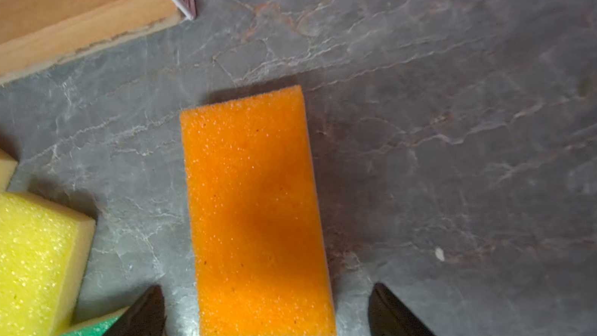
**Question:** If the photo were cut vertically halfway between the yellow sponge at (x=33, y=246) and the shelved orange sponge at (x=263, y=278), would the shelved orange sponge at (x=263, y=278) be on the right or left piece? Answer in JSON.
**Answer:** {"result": "right"}

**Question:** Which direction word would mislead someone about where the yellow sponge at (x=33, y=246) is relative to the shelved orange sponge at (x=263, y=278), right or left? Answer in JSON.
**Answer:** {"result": "right"}

